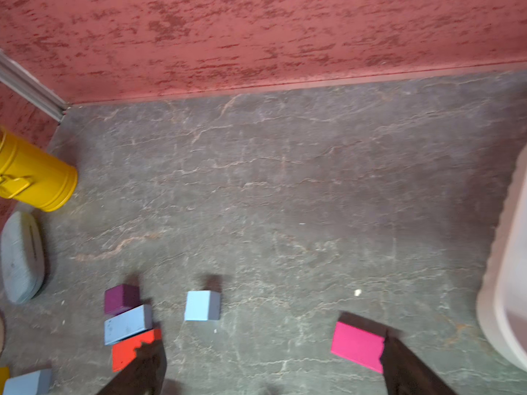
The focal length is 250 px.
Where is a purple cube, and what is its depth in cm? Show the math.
Pixel: (122, 297)
Endpoints: (115, 286), (125, 311)
Size in pixels = sqrt((125 - 115)^2 + (311 - 286)^2) = 27 px
True size: about 3.3 cm
Distance = focal length * true size / size in pixels = 250 * 3.3 / 27 = 30.6 cm
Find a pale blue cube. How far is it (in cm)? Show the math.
Pixel: (202, 308)
Endpoints: (186, 305), (220, 305)
Size in pixels = 220 - 186 = 34 px
True size: about 3.9 cm
Distance = focal length * true size / size in pixels = 250 * 3.9 / 34 = 28.7 cm
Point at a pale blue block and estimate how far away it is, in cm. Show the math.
Pixel: (134, 322)
Endpoints: (105, 333), (151, 314)
Size in pixels = sqrt((151 - 105)^2 + (333 - 314)^2) = 50 px
True size: about 6.5 cm
Distance = focal length * true size / size in pixels = 250 * 6.5 / 50 = 32.5 cm
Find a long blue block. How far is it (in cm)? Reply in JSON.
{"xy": [26, 386], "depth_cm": 32.5}
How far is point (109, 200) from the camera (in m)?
0.43
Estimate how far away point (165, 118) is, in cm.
46.3
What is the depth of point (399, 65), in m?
0.36
